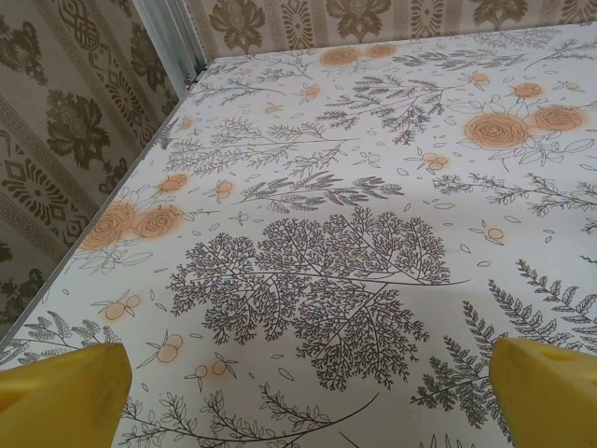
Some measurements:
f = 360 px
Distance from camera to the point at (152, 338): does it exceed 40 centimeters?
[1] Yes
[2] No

[2] No

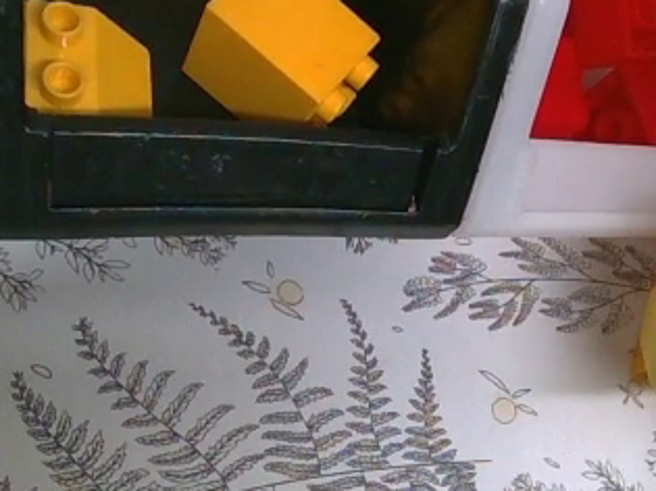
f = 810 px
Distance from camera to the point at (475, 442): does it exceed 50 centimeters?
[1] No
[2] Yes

[1] No

